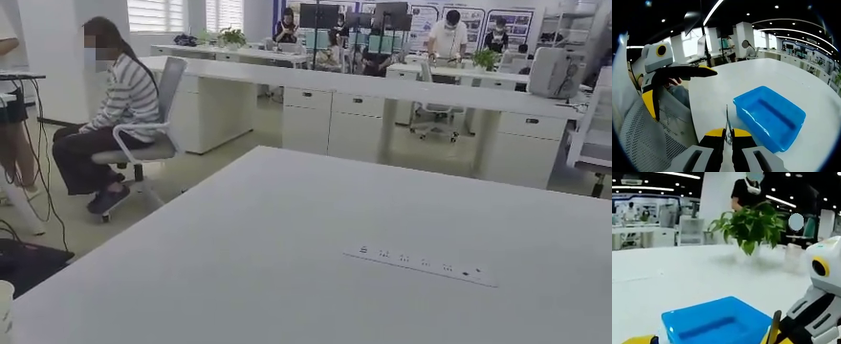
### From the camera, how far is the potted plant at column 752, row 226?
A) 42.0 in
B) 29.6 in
B)

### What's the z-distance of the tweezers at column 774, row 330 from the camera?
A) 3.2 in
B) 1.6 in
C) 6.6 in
C)

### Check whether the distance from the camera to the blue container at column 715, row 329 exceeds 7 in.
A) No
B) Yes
B)

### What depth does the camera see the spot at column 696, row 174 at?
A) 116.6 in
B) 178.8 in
B)

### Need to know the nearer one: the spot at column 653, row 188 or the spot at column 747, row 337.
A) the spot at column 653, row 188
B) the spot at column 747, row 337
B)

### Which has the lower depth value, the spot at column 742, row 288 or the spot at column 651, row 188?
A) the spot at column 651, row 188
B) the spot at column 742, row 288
B)

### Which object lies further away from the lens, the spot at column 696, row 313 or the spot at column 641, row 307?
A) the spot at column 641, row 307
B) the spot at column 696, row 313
A)

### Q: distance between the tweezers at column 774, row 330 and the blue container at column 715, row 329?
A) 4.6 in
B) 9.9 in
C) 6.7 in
C)

